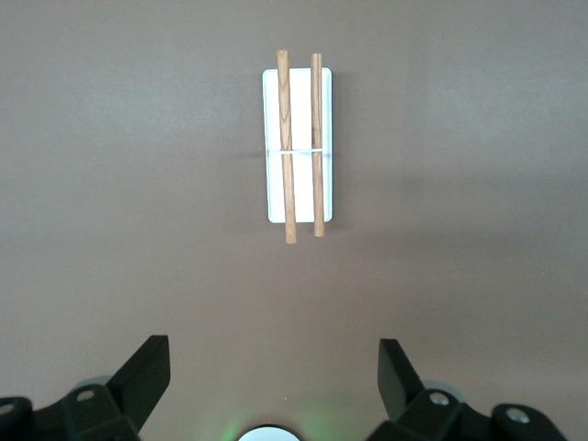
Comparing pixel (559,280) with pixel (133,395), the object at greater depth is pixel (559,280).
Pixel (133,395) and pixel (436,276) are 0.590 metres apart.
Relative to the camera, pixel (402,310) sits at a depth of 0.640 metres.
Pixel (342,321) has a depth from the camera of 0.646 metres.
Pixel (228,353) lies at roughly 0.662 metres from the camera.
